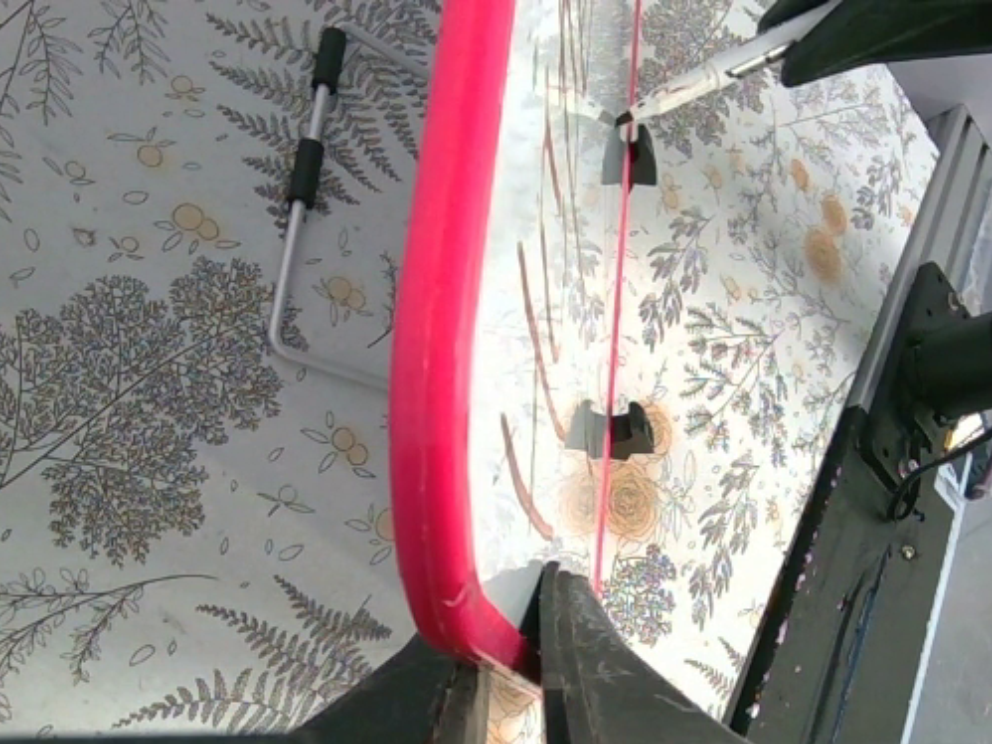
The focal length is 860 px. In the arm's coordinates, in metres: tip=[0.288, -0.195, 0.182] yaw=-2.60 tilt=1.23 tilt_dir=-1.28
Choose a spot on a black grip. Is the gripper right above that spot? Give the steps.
Black grip: at (329, 60)
Spot straight below the gripper: (223, 657)
Offset right in the image ≈ 0.013 m
Offset up in the image ≈ 0.236 m
Image right, in the arm's axes = (cos(yaw), sin(yaw)) = (cos(-2.60), sin(-2.60)) = (-0.857, -0.516)
Image up, in the arm's axes = (-sin(yaw), cos(yaw)) = (0.516, -0.857)
Move = offset right × image right + offset up × image up = 0.013 × (-0.857, -0.516) + 0.236 × (0.516, -0.857) = (0.111, -0.209) m
New position = tip + move = (0.288, -0.195) + (0.111, -0.209) = (0.399, -0.404) m
Distance to move = √(0.111² + (-0.209)²) = 0.237 m
Lined up (within 0.02 m)? 0.237 ≥ 0.02, so no
